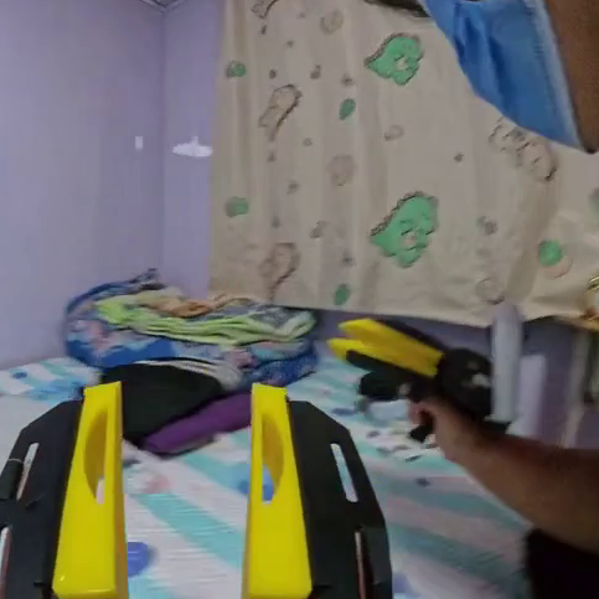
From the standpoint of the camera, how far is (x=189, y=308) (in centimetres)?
136.8

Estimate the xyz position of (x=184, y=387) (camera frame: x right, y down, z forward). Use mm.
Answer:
(-277, 211, 799)

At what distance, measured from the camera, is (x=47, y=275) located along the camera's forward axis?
136.9cm

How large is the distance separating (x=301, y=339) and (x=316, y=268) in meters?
0.288

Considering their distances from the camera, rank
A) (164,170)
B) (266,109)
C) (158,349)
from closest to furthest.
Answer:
1. (158,349)
2. (266,109)
3. (164,170)

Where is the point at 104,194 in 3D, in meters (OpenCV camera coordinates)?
(-0.988, -0.618, 1.666)

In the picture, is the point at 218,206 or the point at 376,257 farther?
the point at 218,206

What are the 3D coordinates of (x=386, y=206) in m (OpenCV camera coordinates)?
(0.327, -0.345, 1.310)

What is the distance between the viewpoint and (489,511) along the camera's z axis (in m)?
0.522

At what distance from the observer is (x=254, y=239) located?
1.622 m

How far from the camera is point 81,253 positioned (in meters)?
1.540

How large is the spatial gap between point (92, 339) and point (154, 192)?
1055mm

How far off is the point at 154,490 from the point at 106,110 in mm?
2007

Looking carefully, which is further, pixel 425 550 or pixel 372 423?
pixel 372 423

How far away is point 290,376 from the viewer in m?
1.262

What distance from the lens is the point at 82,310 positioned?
143.8 cm

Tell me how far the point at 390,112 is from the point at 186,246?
4.004 feet

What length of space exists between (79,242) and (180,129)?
36.24 inches

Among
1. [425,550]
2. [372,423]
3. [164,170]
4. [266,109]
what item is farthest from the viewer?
[164,170]

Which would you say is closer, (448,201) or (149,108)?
(448,201)

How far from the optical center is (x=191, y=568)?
1.048ft

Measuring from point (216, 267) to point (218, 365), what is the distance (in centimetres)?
90.9

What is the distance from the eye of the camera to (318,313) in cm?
155.7
